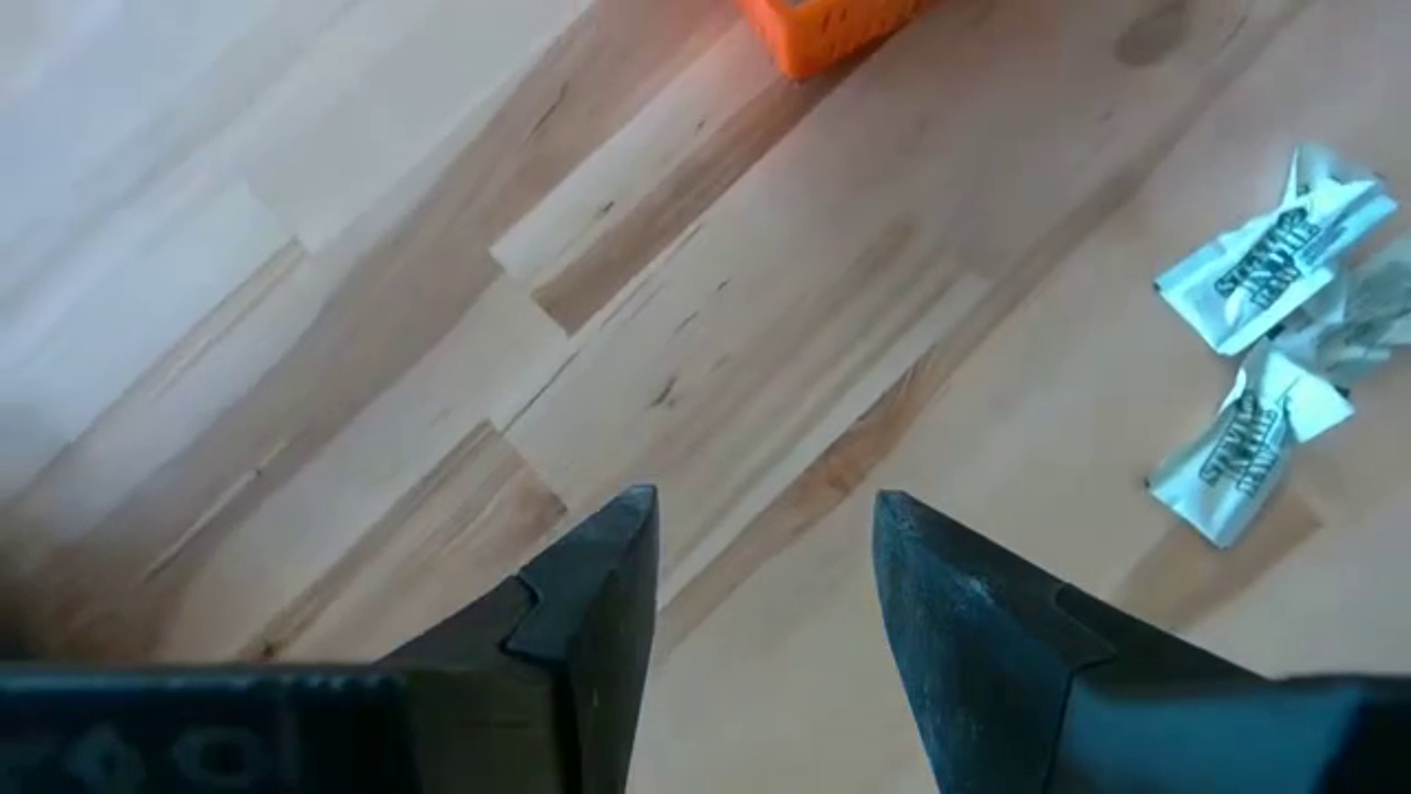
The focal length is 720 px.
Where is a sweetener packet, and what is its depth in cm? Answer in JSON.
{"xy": [1246, 279], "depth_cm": 22.8}
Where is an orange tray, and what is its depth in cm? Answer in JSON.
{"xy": [801, 40], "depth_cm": 21.8}
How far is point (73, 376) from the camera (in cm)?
25.4
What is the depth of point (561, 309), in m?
0.25
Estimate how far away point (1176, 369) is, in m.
0.23
